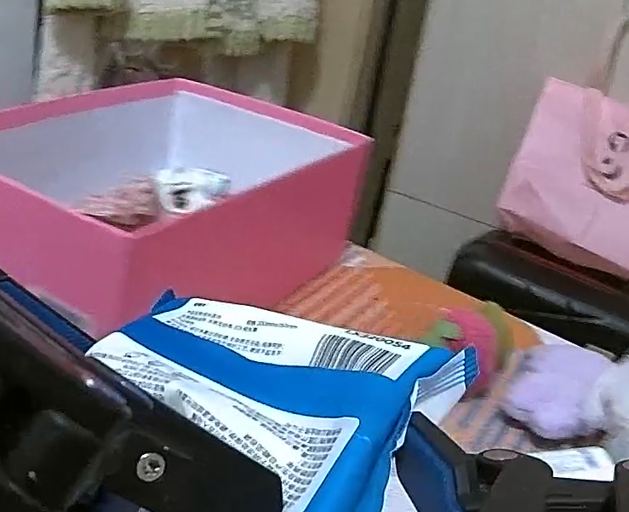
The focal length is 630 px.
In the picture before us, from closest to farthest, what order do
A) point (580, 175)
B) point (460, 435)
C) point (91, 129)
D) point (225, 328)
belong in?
1. point (225, 328)
2. point (460, 435)
3. point (91, 129)
4. point (580, 175)

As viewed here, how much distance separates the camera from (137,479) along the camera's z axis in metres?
0.09

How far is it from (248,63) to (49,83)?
1.476ft

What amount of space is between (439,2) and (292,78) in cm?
42.9

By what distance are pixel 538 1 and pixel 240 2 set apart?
21.81 inches

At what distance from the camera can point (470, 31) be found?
3.545ft

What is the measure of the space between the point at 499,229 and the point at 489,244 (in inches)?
5.88

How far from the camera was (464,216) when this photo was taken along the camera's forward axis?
1.19m

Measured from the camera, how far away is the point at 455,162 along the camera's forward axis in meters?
1.17

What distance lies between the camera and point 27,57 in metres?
1.52

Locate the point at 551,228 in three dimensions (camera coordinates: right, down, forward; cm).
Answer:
(37.7, -4.6, 96.4)

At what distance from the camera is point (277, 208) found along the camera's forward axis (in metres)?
0.40

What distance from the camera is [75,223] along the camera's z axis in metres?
0.29

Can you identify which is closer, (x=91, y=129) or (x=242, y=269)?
(x=242, y=269)

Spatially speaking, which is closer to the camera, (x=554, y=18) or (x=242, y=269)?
(x=242, y=269)

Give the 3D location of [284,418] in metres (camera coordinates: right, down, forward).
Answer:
(-0.006, 0.036, 0.136)

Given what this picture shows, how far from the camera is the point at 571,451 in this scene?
33.7 cm

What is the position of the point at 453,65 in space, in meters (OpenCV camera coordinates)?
(0.257, -0.351, 1.115)

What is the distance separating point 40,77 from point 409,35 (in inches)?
28.48

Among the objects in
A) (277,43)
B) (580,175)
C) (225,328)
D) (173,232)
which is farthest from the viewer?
(277,43)

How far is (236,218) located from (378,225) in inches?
37.71

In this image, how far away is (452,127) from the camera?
1.15m

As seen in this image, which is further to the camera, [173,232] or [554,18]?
[554,18]
